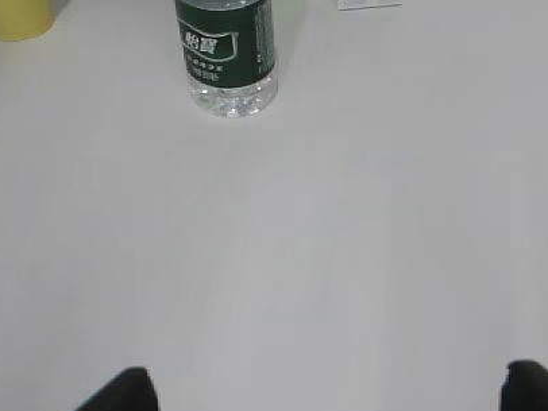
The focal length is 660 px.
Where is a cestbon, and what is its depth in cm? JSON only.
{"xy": [226, 47], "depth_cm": 38.0}
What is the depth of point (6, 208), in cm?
37.4
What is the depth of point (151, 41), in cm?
47.0
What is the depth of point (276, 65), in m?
0.424
